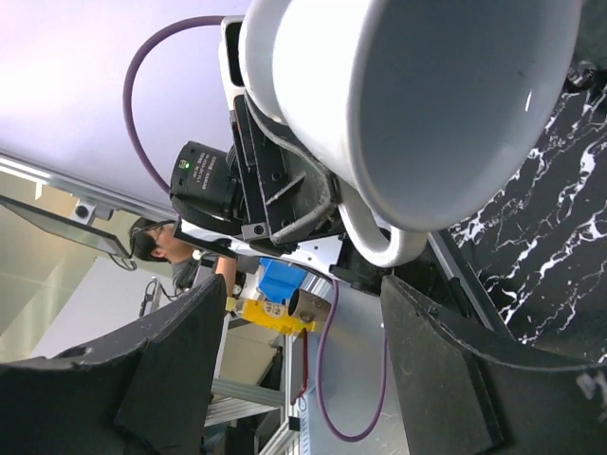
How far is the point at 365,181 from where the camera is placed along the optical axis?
0.09 metres

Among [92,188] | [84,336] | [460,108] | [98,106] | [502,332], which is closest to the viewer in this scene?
[460,108]

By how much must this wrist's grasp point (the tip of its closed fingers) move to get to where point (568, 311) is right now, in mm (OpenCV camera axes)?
(248, 56, 197)

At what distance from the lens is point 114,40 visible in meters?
0.60

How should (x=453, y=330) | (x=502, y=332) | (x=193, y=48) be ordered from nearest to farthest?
(x=453, y=330) → (x=502, y=332) → (x=193, y=48)

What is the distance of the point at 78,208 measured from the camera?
760mm

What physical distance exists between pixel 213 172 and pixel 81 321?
241.4cm

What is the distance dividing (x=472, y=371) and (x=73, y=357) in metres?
0.07

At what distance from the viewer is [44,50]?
610mm

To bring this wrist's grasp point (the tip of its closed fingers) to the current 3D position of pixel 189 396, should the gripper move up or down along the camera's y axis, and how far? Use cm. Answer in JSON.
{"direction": "down", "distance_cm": 2.6}

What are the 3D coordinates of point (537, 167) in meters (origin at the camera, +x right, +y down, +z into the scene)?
(0.274, -0.077, 0.438)

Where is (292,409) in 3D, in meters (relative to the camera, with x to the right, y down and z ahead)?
(-0.032, 0.386, 0.799)

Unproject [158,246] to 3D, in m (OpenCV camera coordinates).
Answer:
(-0.644, 0.067, 1.606)

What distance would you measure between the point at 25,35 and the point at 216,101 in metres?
0.31

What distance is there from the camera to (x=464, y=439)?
72 mm

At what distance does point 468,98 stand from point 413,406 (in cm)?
9.1

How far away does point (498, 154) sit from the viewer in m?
0.12

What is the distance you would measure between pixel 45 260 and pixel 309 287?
112.98 inches

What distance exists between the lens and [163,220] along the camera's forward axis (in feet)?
2.71

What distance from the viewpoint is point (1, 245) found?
2.85 m

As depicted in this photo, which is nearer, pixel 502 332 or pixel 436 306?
pixel 436 306

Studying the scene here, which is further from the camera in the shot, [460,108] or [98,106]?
[98,106]

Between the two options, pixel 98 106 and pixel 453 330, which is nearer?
pixel 453 330

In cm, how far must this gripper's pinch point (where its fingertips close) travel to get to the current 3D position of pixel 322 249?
36.2

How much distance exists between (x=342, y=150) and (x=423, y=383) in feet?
0.20

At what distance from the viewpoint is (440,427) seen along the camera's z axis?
8.3 cm

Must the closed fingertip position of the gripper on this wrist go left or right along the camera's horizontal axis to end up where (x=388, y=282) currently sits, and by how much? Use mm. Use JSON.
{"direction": "right", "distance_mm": 30}
